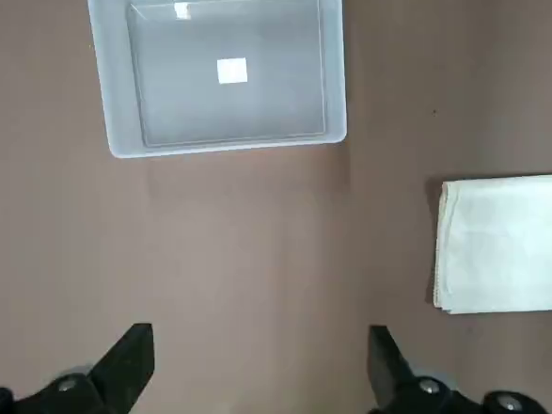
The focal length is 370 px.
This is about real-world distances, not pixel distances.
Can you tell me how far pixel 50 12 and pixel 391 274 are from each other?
688 millimetres

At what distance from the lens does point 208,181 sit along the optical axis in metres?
0.60

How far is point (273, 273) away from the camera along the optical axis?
0.63 metres

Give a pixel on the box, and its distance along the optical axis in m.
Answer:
(215, 71), 0.577 m

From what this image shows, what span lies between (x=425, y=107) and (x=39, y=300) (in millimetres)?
730

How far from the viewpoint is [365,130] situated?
592 mm

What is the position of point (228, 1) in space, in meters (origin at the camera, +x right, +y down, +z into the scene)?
(-0.073, -0.314, 0.559)

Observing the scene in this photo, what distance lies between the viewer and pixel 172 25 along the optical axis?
56.5 cm

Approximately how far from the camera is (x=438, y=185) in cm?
60.7

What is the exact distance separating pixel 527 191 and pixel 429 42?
0.30 m

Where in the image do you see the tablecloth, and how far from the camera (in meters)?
(507, 245), 0.616 meters

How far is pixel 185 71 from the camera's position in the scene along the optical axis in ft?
1.89

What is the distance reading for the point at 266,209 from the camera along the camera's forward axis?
2.008 ft

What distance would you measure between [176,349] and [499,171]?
0.64 m

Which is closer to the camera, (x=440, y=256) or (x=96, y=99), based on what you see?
(x=96, y=99)

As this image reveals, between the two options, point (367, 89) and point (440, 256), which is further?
point (440, 256)

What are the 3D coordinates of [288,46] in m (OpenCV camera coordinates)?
(0.019, -0.251, 0.572)

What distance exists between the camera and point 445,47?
571 mm
